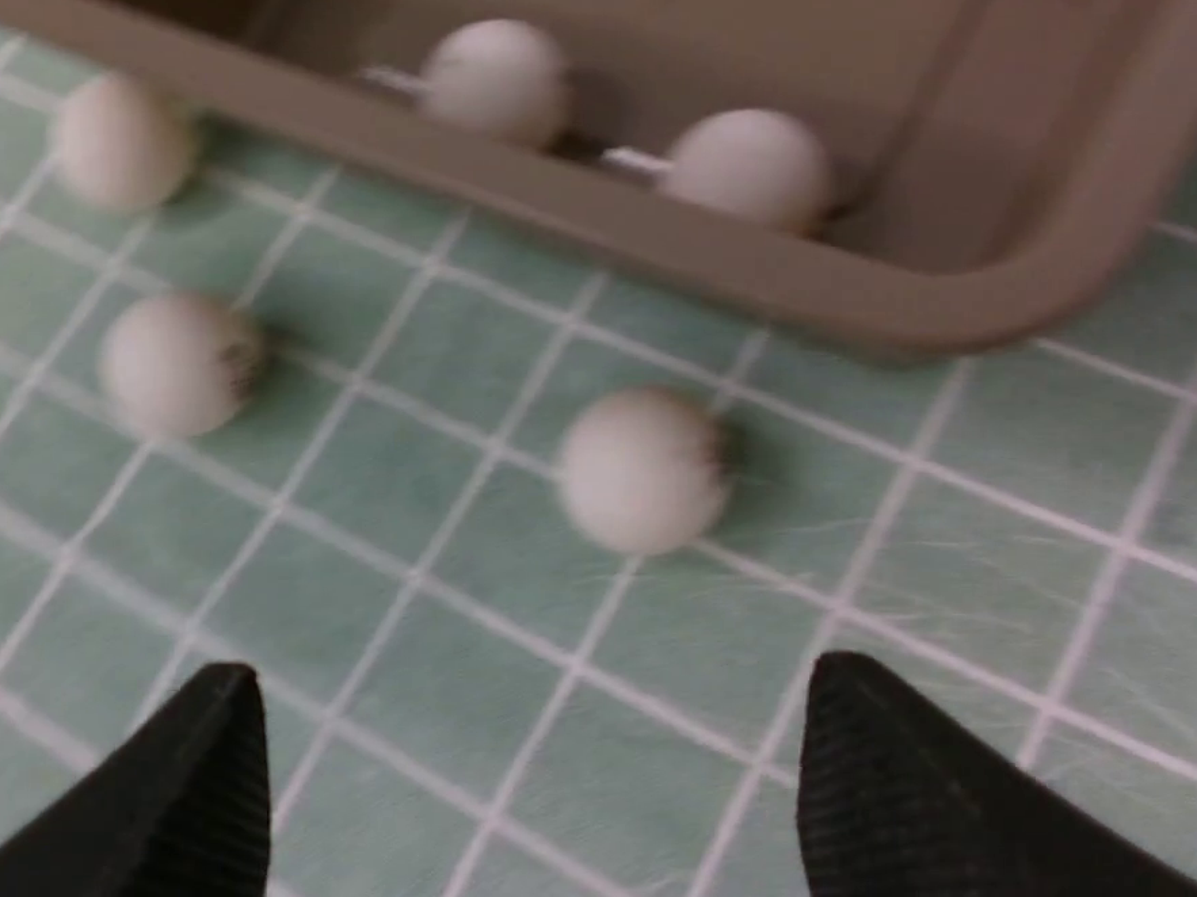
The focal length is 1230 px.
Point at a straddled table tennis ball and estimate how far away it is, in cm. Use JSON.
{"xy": [645, 481], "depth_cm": 24.5}
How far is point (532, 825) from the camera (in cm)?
25.5
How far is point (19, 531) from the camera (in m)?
0.322
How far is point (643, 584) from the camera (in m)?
0.270
